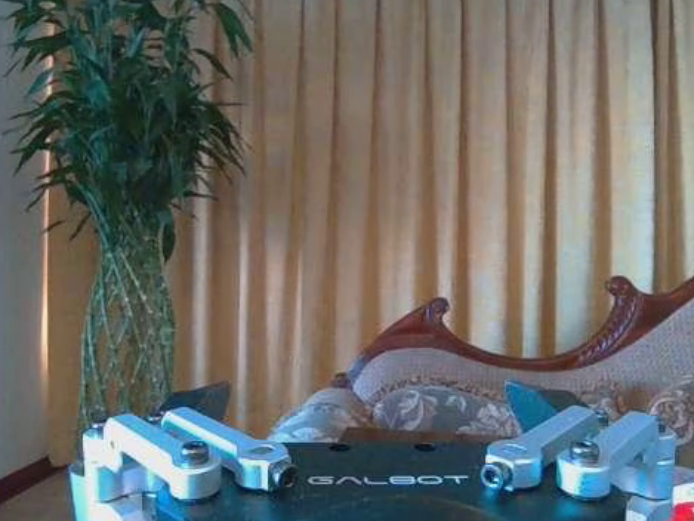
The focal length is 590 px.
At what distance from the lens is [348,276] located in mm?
2494

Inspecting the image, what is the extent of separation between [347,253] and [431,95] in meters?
0.753

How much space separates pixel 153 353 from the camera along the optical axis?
2.038 metres

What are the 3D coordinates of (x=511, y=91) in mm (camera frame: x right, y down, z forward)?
(672, -695, 2385)

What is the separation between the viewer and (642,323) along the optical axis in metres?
1.820

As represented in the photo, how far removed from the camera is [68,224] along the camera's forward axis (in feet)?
8.706

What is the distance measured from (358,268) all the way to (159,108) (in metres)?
1.046

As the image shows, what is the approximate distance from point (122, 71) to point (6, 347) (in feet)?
4.527

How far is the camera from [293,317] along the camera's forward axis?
2537 millimetres

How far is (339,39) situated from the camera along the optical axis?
2.501 m

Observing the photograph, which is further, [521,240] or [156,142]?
[521,240]

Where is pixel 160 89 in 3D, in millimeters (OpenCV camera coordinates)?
(-563, -517, 1744)

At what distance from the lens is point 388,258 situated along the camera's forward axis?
2.466 metres

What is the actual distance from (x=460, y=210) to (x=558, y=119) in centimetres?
53.4

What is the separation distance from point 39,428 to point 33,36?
1715 mm

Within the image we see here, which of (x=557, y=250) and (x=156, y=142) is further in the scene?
(x=557, y=250)

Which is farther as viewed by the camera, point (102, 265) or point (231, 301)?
point (231, 301)

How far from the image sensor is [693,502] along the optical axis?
430 millimetres

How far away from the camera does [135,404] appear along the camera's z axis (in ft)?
6.683

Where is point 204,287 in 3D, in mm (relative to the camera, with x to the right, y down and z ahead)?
(-631, 121, 2582)

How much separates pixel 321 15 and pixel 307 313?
4.240 feet
